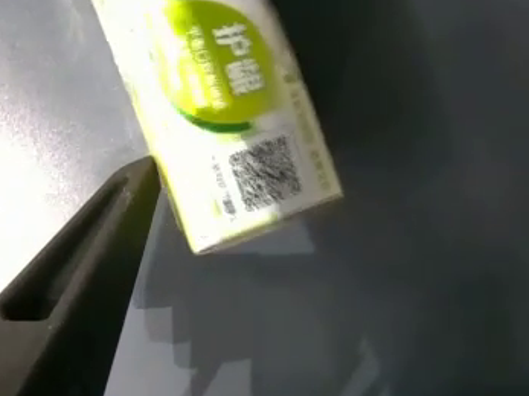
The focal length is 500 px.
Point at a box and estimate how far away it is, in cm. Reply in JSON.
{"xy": [200, 47], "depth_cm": 10.9}
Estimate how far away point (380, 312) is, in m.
0.188
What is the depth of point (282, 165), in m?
0.117
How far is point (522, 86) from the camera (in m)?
0.209
